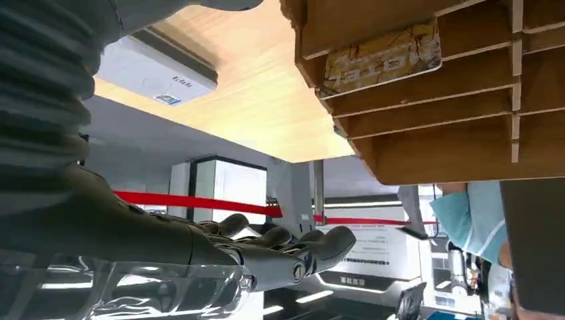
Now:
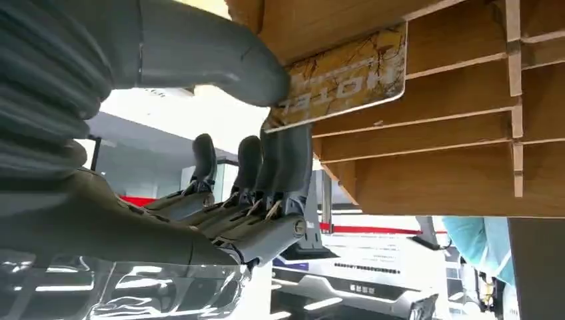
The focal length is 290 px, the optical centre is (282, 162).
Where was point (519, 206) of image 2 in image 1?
[514, 171]
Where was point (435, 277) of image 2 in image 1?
[422, 266]
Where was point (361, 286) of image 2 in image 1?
[351, 278]
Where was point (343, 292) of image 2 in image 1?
[334, 284]
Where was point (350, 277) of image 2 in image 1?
[341, 270]
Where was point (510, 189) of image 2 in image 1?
[506, 156]
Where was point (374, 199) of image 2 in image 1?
[389, 172]
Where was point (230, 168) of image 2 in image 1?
[221, 164]
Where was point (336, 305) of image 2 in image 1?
[327, 298]
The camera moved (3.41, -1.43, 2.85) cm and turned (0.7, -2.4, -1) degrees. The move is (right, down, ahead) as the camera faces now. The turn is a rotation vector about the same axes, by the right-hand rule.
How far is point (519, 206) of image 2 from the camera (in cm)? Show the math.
Match in image 1: (514, 171)
Lens distortion: small
With the camera's turn undone = (514, 171) rotated by (-0.7, 2.4, 1) degrees = (535, 179)
Parallax in y = 179 − 206 = -27 px
Pixels from centre = 179 − 162 = 17 px
Depth = (focal length × move down − pixels from centre × move ahead) ÷ parallax = (290 × (-1.43) − 17 × 2.85) ÷ (-27) = (-414.7 − 48.45) ÷ (-27) = -463.15 ÷ (-27) = 17.2 cm
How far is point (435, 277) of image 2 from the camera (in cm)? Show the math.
Match in image 1: (422, 266)
Lens distortion: small
With the camera's turn undone = (422, 266) rotated by (-0.7, 2.4, 1) degrees = (436, 275)
Parallax in y = 275 − 277 = -2 px, too small to triangulate
Depth ≈ 430.0 cm
